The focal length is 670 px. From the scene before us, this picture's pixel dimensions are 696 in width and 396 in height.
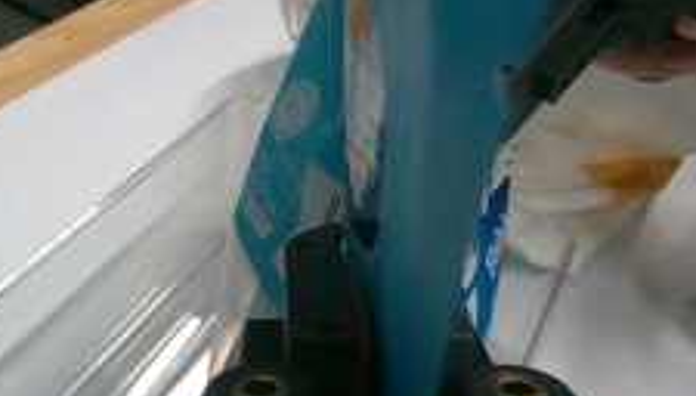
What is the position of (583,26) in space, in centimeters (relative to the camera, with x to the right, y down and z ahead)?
(5.3, -3.8, 16.2)

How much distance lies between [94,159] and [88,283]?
0.096m

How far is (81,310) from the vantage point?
0.292 meters

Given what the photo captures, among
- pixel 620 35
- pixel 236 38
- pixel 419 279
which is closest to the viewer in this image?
pixel 419 279

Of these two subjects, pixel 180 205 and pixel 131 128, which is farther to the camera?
pixel 131 128

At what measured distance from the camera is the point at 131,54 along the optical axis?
0.468m

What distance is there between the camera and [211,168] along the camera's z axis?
1.263 feet

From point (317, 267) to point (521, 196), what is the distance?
263 millimetres

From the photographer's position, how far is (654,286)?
368mm

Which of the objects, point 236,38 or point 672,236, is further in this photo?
point 236,38

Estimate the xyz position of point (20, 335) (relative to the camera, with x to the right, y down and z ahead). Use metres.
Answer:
(-0.143, 0.059, 0.276)

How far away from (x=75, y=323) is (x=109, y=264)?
0.038 m

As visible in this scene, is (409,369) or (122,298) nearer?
(409,369)

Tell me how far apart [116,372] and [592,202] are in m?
0.245

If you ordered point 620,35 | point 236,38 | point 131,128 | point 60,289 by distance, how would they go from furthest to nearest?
point 236,38
point 131,128
point 60,289
point 620,35

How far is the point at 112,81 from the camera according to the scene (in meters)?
0.437

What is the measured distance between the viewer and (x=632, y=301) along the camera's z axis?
0.355 m

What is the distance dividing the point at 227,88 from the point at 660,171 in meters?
0.265

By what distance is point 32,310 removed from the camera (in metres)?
0.287

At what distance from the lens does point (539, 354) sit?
12.52 inches

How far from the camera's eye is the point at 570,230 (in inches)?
14.05

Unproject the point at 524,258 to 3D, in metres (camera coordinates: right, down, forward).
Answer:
(0.088, 0.031, 0.345)

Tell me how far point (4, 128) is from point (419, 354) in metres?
0.381
